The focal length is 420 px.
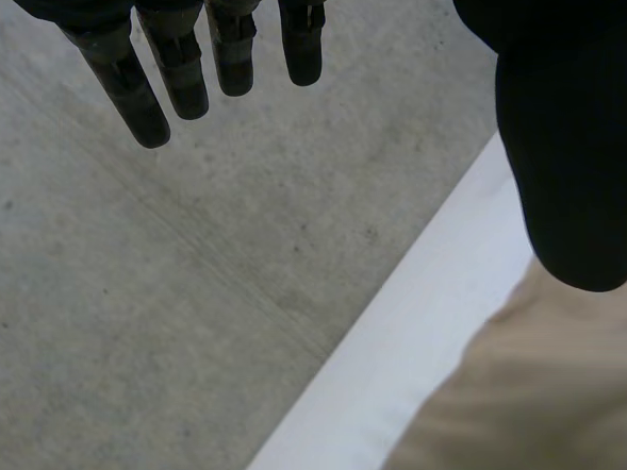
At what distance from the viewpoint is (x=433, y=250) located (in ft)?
2.104

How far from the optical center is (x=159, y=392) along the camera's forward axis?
576mm

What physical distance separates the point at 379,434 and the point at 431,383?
70 mm

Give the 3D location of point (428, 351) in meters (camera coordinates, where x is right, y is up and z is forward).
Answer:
(0.119, -0.121, 0.430)

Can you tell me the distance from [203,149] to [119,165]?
126mm

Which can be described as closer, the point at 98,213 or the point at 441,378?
the point at 441,378

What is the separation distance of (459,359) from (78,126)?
0.596m

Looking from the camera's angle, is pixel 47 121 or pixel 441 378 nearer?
pixel 441 378

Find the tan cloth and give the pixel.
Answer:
(527, 408)

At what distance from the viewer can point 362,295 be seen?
0.701 metres

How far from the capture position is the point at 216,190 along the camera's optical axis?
65.6 cm

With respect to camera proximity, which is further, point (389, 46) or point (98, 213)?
point (389, 46)

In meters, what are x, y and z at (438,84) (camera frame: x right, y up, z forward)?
(0.250, 0.303, 0.840)

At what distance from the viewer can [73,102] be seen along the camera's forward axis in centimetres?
61.3

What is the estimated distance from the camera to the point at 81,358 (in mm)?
554

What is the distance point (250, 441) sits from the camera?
0.601 meters

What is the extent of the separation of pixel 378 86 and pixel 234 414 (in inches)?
24.46

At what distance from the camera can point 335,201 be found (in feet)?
2.355
